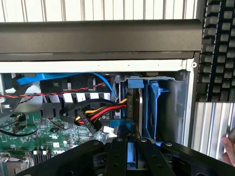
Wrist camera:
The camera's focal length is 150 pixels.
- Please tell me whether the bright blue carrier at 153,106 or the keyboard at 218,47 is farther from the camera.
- The keyboard
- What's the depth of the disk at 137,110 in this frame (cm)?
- 16.7cm
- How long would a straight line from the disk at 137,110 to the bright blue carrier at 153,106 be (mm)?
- 35mm
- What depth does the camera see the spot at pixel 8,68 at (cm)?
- 14.0cm
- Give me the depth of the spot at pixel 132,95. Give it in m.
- 0.162m
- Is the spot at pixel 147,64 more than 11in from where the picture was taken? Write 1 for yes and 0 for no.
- 0
